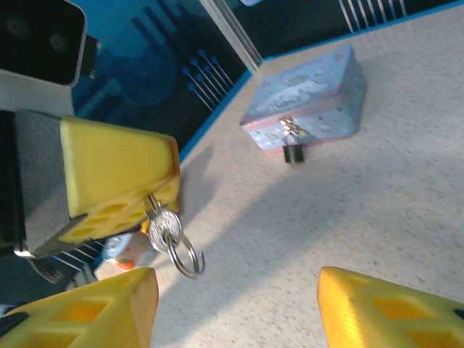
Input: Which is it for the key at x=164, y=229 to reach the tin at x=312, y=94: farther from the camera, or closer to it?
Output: farther
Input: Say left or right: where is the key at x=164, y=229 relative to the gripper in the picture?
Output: left
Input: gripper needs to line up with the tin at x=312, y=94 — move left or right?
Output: right
